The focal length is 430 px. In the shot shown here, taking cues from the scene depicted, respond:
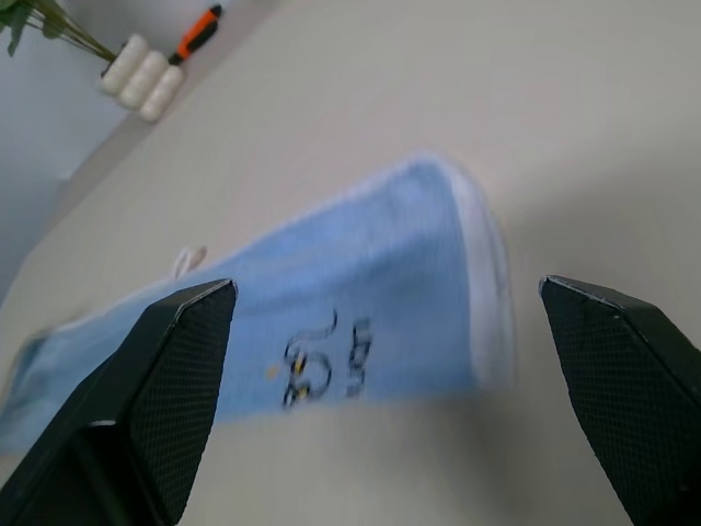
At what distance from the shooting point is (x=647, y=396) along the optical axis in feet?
0.216

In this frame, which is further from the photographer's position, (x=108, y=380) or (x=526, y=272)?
(x=526, y=272)

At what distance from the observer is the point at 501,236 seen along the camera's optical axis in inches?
5.98

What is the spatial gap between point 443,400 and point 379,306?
1.82 inches

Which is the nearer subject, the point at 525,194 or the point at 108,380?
the point at 108,380

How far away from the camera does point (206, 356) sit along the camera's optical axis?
82 mm

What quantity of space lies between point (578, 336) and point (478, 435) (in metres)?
0.052

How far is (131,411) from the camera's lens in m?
0.057

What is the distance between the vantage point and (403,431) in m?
0.142

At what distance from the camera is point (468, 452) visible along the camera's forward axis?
12.3cm

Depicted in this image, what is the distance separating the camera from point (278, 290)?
0.215 m

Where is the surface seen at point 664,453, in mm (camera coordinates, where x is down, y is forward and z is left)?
(28, 63, -46)

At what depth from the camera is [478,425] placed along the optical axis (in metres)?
0.126

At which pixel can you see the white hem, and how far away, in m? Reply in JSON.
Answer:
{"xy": [482, 275], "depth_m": 0.150}

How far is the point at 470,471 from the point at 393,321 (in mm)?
59

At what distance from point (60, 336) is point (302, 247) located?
1.105 ft

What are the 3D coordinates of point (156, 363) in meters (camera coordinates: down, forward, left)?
(0.015, 0.063, 0.028)

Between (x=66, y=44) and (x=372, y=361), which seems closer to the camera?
(x=372, y=361)
